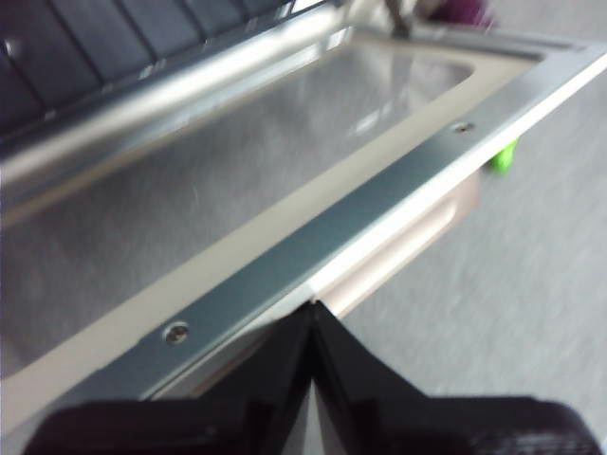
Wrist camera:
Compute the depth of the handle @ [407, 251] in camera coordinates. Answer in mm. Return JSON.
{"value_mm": 174}

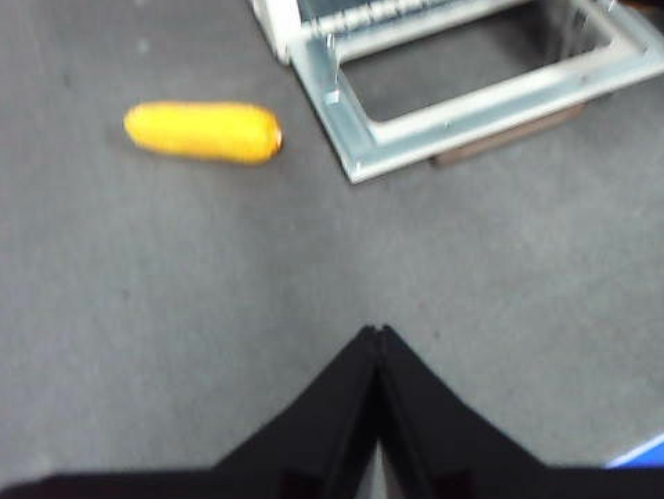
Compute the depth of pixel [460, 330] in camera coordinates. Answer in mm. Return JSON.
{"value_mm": 446}

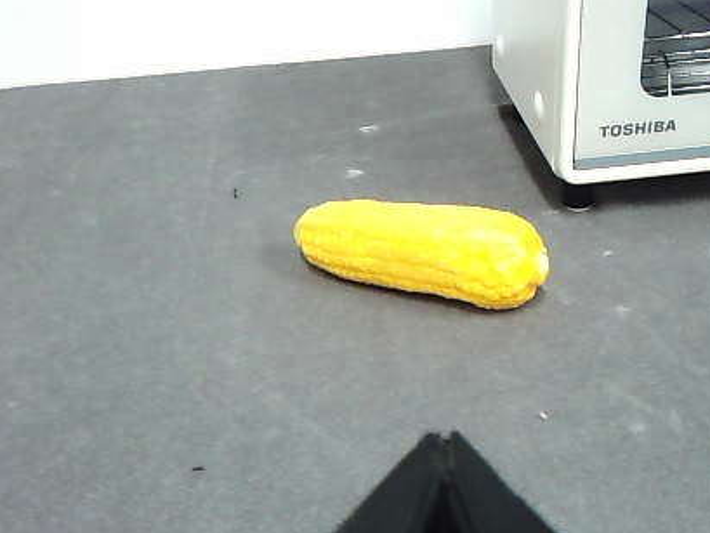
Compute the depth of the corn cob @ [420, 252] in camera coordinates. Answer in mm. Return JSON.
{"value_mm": 362}

